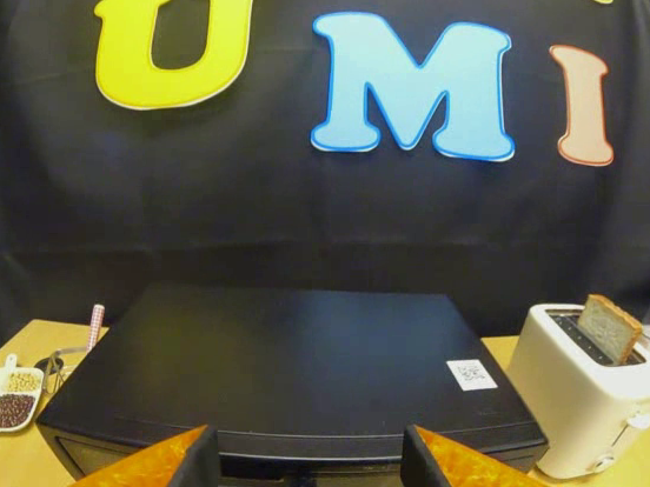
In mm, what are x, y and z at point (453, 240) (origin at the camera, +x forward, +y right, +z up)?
(691, 239, 10)

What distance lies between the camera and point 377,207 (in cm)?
66.8

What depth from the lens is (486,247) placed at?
698 millimetres

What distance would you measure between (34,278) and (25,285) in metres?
0.04

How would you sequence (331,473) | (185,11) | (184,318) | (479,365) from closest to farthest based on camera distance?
(331,473) → (479,365) → (184,318) → (185,11)

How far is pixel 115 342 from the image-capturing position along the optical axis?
0.903ft

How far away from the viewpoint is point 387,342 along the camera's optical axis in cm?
30.2

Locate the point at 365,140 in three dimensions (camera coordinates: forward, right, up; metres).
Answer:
(0.638, 0.069, 0.203)

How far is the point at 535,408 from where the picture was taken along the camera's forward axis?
376mm

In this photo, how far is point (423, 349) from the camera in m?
0.29

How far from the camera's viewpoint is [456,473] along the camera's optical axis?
9.4 cm

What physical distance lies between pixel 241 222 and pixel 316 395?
47.2 cm

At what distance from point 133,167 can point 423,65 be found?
0.55m

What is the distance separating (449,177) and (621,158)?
451mm

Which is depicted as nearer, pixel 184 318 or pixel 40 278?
pixel 184 318

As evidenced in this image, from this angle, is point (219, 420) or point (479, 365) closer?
point (219, 420)

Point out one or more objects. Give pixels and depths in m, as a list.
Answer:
- black toaster oven [287,375]: 0.253 m
- thin pink-and-white striped stick [95,322]: 0.394 m
- white pop-up toaster [588,395]: 0.290 m
- small white sticker [471,373]: 0.259 m

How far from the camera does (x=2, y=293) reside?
1.950 ft
